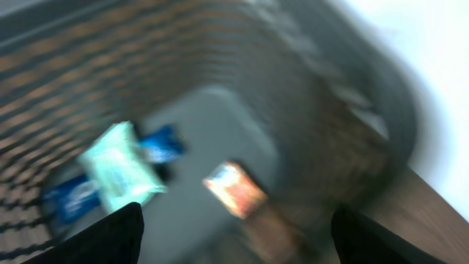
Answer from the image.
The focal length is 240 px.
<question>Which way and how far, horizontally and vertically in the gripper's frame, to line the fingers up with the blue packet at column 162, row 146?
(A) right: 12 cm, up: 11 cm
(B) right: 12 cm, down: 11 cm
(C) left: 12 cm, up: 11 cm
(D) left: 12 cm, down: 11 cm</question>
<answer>(D)</answer>
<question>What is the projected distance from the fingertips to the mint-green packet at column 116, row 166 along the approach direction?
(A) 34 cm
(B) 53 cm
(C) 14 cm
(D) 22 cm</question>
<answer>(D)</answer>
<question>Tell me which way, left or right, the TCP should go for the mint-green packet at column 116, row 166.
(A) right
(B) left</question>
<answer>(B)</answer>
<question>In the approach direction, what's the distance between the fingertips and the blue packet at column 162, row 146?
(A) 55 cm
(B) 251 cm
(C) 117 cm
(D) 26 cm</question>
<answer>(D)</answer>
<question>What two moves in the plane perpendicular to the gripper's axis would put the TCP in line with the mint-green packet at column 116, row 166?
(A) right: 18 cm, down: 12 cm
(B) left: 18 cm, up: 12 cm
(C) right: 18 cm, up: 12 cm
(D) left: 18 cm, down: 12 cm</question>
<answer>(D)</answer>
